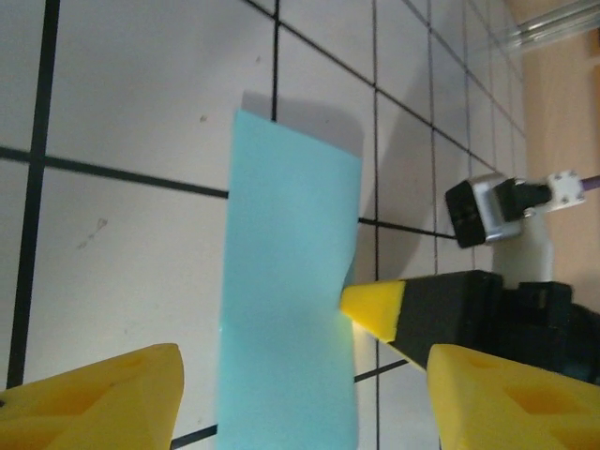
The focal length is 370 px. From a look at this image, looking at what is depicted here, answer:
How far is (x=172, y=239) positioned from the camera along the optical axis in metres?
0.146

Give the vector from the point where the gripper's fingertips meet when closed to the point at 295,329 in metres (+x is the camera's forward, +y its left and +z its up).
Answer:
(0.100, 0.003, -0.019)

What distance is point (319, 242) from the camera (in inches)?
8.36

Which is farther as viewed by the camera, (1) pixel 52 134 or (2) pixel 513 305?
(2) pixel 513 305

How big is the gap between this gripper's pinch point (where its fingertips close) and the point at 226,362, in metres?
0.079

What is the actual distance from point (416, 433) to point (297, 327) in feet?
0.544

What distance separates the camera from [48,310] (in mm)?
114

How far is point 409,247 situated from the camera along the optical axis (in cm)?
29.4

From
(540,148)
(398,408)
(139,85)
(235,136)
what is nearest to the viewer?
(139,85)

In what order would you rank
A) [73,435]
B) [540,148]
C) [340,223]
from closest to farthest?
[73,435] → [340,223] → [540,148]

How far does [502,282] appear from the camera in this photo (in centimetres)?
20.0

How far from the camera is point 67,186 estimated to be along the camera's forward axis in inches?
4.73

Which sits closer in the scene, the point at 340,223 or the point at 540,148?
the point at 340,223

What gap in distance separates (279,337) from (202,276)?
5.5cm

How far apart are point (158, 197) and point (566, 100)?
0.780 metres

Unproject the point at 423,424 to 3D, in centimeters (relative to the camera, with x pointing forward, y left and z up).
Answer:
(29.2, -9.9, -15.6)

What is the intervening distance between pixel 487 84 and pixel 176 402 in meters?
0.539

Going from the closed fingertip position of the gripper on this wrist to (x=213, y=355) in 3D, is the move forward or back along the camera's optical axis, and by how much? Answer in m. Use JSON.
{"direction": "forward", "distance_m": 0.063}

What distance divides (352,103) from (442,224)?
6.31 inches

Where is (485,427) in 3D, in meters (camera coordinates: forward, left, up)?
(0.068, -0.035, -0.037)

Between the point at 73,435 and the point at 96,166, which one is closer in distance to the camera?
the point at 73,435

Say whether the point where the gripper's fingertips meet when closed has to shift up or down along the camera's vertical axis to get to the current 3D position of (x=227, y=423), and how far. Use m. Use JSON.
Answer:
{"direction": "down", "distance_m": 0.051}

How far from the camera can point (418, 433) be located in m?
0.286

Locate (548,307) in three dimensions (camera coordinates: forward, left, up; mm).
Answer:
(172, -118, -38)

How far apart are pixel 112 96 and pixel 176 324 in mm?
88

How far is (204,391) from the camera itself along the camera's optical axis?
152 mm

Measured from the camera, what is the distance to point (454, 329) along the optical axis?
18.6 centimetres
